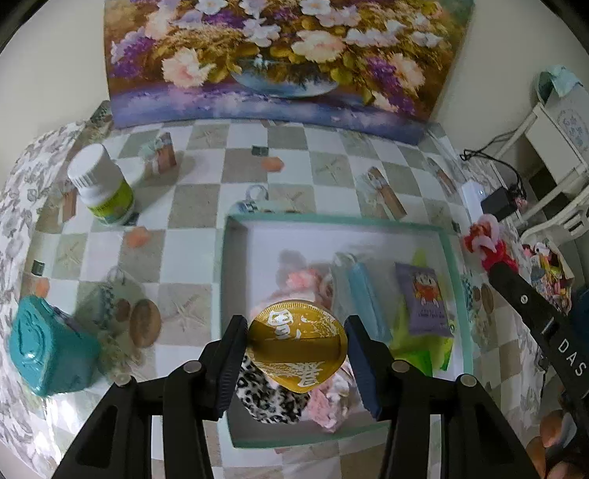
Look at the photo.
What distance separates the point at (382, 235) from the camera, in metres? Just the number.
0.295
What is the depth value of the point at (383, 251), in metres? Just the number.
0.286
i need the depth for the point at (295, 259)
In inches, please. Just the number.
10.3
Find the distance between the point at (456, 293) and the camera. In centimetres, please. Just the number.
26.1
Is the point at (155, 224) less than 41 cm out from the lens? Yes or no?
yes
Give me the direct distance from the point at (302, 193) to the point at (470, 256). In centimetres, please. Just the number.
29.7
